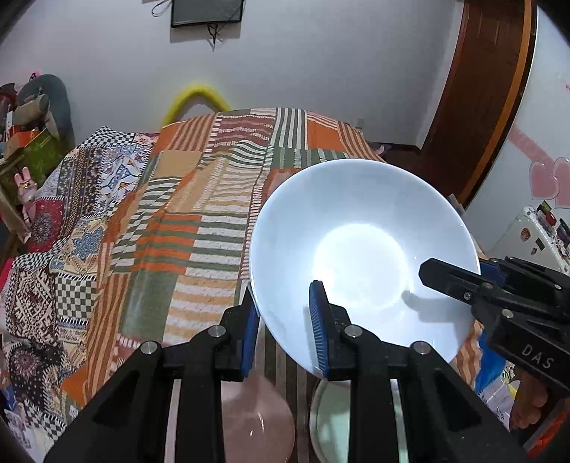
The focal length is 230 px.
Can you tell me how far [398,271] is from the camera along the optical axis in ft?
0.505

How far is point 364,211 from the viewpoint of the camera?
0.543 feet

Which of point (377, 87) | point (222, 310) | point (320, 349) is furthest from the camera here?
point (377, 87)

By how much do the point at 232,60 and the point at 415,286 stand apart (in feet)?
4.859

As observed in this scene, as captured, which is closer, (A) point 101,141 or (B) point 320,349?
(B) point 320,349

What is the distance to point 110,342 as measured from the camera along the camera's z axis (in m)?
0.234

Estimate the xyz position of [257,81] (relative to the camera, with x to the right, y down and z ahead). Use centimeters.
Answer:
(-17.7, -96.1, 123.5)

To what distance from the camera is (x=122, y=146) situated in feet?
2.052

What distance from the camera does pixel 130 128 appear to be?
1.137m

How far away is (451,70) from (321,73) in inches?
53.63

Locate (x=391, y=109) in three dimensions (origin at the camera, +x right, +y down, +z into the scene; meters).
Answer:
(0.947, -1.085, 1.677)

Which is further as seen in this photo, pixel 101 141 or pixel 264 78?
pixel 264 78

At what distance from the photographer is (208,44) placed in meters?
0.942

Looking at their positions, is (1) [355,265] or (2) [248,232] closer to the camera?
(1) [355,265]

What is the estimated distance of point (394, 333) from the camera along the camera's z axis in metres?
0.130

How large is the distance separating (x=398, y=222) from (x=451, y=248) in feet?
0.154

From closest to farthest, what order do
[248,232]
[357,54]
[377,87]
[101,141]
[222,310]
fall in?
[222,310]
[248,232]
[101,141]
[357,54]
[377,87]

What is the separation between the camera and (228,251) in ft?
1.069

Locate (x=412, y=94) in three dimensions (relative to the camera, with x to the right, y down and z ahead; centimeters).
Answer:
(116.9, -125.9, 158.3)

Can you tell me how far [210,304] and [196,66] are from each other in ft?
4.545

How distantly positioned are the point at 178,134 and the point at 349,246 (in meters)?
0.685

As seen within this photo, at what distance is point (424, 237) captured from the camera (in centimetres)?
15.0

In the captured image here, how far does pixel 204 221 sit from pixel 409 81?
2.106 meters
